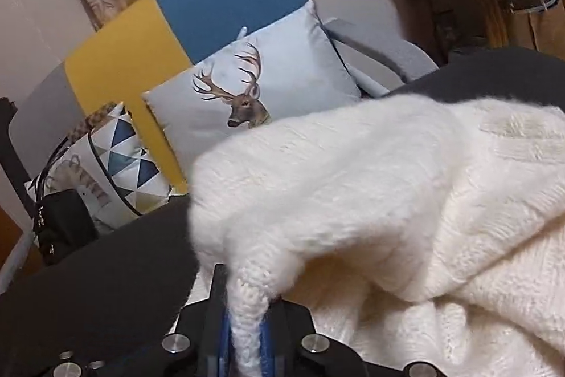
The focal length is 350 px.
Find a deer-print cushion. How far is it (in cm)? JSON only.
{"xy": [280, 71], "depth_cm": 81.8}
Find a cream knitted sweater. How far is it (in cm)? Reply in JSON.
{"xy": [521, 249], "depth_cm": 11.5}
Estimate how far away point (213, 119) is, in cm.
85.9
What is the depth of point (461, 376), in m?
0.098
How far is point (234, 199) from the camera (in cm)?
15.6
